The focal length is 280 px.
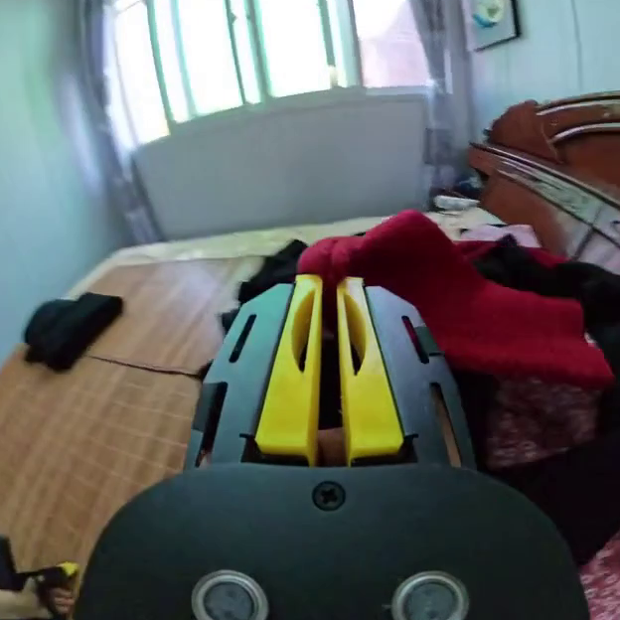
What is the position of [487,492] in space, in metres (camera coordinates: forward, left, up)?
(0.043, -0.035, -0.039)

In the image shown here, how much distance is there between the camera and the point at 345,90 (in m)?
1.627

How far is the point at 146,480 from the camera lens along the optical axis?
0.510 meters

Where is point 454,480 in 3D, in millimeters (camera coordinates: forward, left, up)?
(47, -29, -36)

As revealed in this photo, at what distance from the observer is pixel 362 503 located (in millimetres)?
46

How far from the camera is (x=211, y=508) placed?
0.047 meters

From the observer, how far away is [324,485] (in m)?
0.050

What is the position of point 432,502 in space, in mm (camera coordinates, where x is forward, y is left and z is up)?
(44, -23, -39)

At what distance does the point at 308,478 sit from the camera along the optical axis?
0.051m

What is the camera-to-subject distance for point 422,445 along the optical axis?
0.060 metres

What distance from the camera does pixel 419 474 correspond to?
4.9 cm

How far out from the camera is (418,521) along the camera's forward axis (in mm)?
42
